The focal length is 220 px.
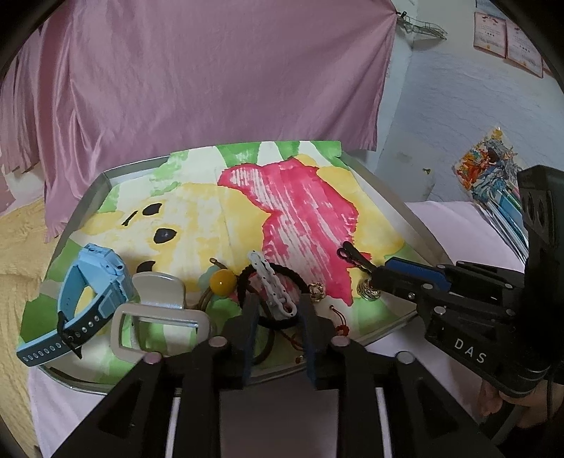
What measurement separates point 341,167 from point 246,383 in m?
0.288

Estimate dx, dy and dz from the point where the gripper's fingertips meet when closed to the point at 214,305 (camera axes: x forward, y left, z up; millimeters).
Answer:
(12, 45, -7)

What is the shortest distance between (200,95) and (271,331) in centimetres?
82.4

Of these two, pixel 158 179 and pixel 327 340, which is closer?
pixel 327 340

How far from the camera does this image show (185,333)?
12.5 centimetres

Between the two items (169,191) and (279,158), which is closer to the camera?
(169,191)

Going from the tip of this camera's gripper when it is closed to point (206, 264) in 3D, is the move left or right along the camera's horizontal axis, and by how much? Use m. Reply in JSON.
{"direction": "left", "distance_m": 0.058}

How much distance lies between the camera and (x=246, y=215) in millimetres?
216

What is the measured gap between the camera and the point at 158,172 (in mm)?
232

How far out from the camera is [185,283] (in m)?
0.152

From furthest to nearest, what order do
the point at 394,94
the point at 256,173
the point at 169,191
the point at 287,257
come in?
1. the point at 394,94
2. the point at 256,173
3. the point at 169,191
4. the point at 287,257

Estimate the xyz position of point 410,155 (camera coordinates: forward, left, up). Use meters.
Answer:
(1.023, -0.775, 0.532)

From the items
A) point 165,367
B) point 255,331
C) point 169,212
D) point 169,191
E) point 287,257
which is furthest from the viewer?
point 169,191

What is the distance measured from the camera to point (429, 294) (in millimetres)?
102

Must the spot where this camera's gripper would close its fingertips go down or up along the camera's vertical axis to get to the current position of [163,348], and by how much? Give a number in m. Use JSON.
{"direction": "down", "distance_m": 0.032}

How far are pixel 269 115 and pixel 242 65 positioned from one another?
250 mm

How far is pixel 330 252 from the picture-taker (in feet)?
0.629

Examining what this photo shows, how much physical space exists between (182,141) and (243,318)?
2.692 feet

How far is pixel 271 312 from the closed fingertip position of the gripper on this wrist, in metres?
0.009

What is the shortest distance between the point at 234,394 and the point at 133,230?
0.571ft

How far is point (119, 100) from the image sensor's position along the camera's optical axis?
0.471 m

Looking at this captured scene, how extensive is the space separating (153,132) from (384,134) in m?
1.259

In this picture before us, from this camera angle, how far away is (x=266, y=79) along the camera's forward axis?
25.99 inches

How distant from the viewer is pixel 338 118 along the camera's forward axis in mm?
862

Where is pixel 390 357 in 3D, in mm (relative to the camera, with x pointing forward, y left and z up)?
(69, -44, -44)

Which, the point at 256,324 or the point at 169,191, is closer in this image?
the point at 256,324

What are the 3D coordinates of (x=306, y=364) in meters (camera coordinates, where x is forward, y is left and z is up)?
(0.074, -0.011, -0.045)
